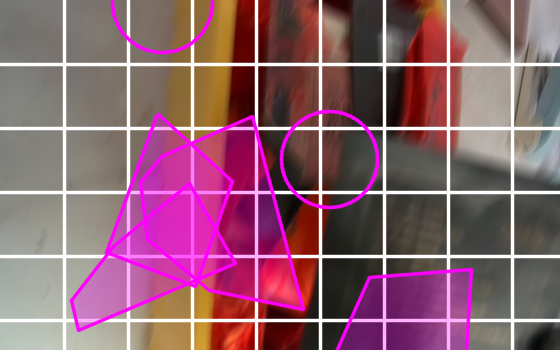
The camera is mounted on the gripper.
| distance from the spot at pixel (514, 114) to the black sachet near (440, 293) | 49.3 cm |
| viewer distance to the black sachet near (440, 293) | 10.4 cm |
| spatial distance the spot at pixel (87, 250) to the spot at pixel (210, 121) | 8.1 cm |
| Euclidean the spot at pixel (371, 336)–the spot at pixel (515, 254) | 4.8 cm |
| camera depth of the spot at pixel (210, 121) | 13.1 cm |
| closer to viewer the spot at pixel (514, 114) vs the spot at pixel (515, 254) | The spot at pixel (515, 254) |
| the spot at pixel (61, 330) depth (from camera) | 16.3 cm |
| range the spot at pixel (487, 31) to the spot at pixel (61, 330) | 46.7 cm |
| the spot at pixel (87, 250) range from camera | 17.0 cm |
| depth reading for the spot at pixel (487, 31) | 42.5 cm |
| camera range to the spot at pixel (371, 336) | 10.7 cm |
